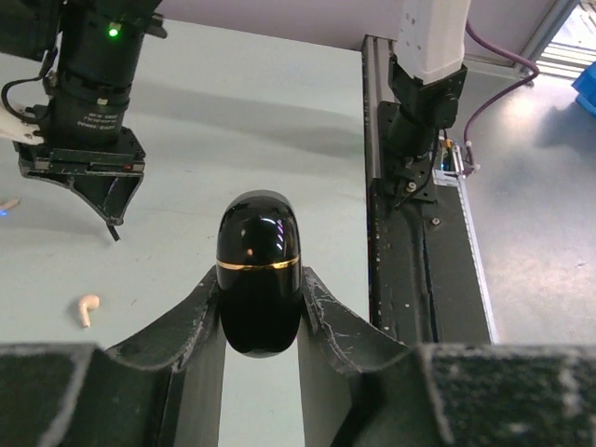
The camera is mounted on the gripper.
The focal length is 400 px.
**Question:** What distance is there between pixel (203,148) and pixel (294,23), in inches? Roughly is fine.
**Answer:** 15

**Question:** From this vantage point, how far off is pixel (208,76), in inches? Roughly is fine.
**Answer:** 25

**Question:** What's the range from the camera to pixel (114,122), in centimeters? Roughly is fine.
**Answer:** 32

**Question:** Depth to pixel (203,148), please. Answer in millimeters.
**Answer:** 536

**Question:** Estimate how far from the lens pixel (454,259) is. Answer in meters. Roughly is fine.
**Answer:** 0.49

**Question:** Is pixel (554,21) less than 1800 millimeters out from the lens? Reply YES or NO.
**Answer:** YES

